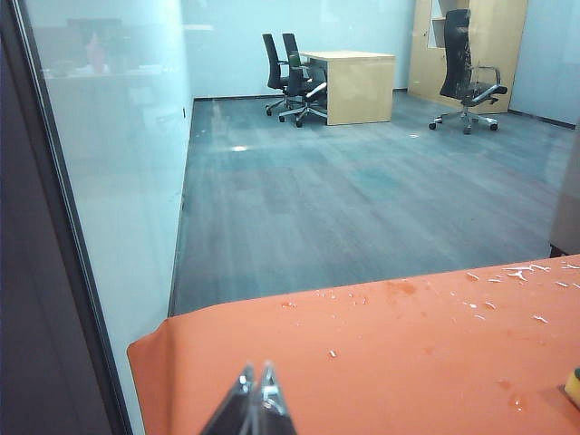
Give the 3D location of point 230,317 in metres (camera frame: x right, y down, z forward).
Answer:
(-0.076, 0.112, 0.463)

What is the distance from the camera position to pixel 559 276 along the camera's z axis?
53.2cm

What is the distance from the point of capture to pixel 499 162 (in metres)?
2.917

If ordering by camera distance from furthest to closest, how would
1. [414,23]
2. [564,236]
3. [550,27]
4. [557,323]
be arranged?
1. [414,23]
2. [550,27]
3. [564,236]
4. [557,323]

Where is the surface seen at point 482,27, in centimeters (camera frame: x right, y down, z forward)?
(157.3, -162.6, 352.0)

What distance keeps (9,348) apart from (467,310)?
1.607ft

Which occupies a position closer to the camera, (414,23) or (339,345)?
(339,345)

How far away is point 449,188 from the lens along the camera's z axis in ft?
8.172

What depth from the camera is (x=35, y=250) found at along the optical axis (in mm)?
388

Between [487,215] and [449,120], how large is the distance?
2404 millimetres

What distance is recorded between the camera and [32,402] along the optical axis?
0.448 metres

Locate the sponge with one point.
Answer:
(574,383)

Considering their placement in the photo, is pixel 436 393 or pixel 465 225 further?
pixel 465 225

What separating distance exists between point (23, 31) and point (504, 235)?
199.7 centimetres

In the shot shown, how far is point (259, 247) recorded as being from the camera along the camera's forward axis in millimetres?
1873

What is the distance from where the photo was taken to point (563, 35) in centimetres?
311.5

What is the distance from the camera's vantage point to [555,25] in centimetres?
315.9

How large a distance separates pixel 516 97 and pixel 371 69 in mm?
1377
